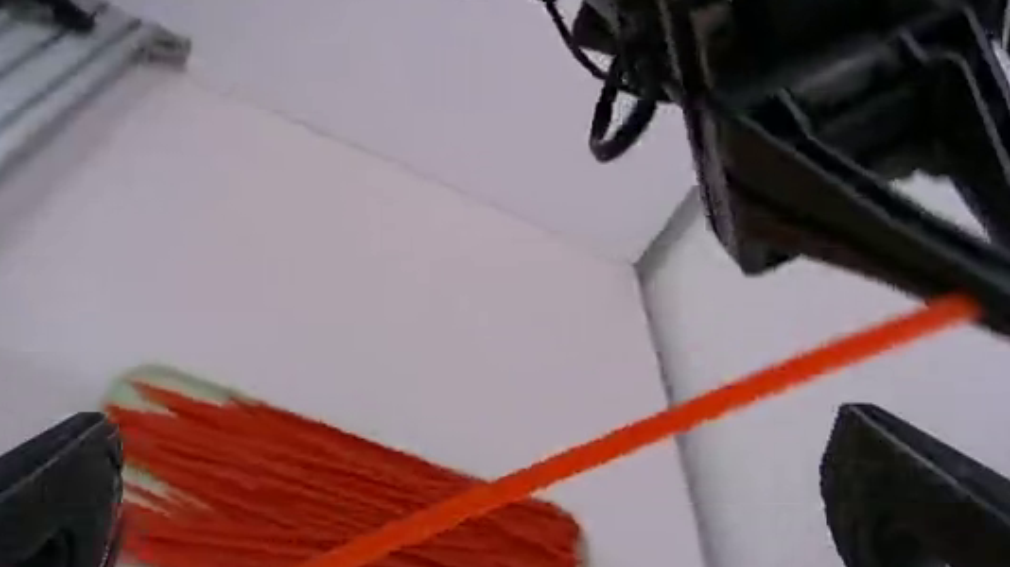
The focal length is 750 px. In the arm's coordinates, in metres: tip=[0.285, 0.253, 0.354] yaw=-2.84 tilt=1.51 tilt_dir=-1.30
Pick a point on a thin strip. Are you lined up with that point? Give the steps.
Thin strip: pixel (952, 310)
Spot straight below the gripper: below the image
Error right in the image ≈ 0.094 m
Error up in the image ≈ 0.051 m
Image right, in the arm's axes = (cos(yaw), sin(yaw)) = (cos(-2.84), sin(-2.84)) = (-0.955, -0.297)
Image up, in the arm's axes = (-sin(yaw), cos(yaw)) = (0.297, -0.955)
Move = error right × image right + error up × image up = 0.094 × (-0.955, -0.297) + 0.051 × (0.297, -0.955) = (-0.075, -0.077) m
Goal = tip + move = (0.285, 0.253) + (-0.075, -0.077) = (0.210, 0.176) m
Distance to move = √((-0.075)² + (-0.077)²) = 0.107 m
Lined up (within 0.02 m)? 0.107 ≥ 0.02, so no
